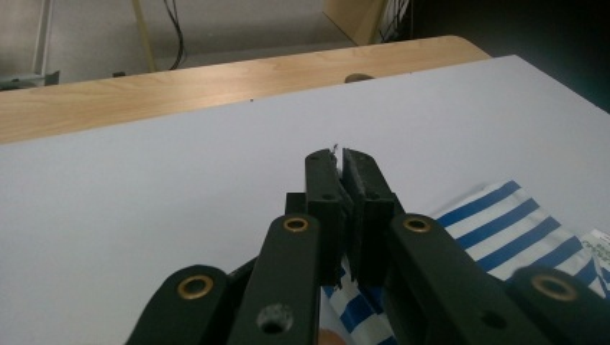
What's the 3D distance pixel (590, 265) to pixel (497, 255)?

2.8 inches

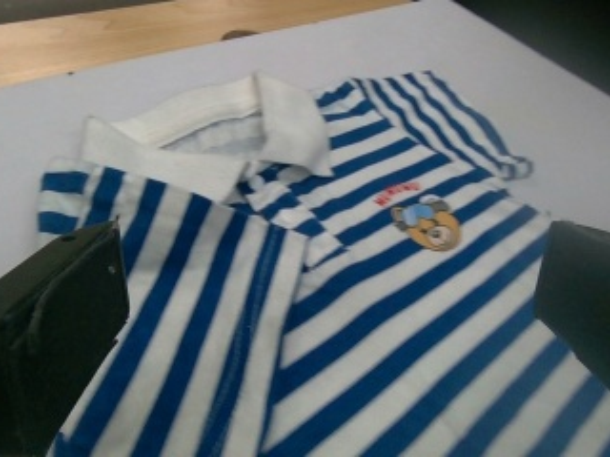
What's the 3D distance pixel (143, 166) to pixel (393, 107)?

7.0 inches

